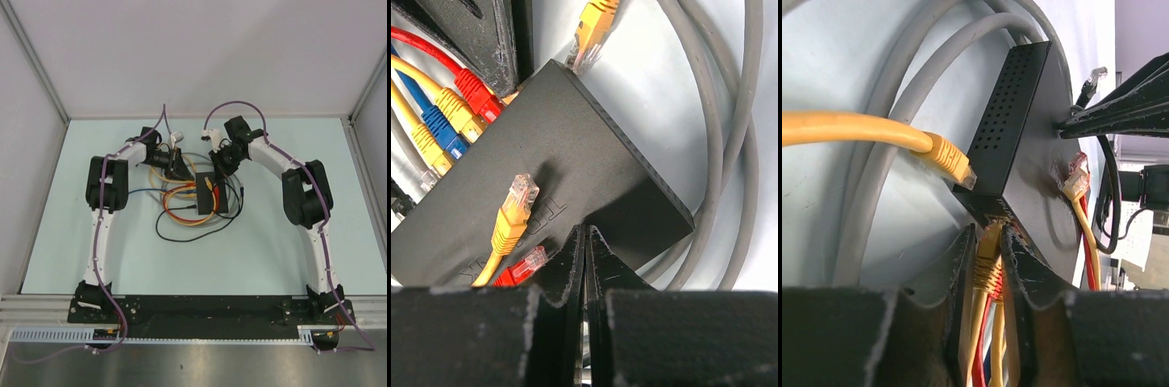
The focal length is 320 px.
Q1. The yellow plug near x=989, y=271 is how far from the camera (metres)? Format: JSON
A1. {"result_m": 0.148}

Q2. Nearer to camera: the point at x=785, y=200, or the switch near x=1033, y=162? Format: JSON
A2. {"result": "point at x=785, y=200"}

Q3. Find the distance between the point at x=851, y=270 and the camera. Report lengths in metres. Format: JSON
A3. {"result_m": 0.099}

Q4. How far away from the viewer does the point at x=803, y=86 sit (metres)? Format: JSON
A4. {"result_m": 0.090}

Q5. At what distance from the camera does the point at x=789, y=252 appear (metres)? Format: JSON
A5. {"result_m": 0.091}

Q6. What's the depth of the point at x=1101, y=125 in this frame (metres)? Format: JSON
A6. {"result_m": 0.187}

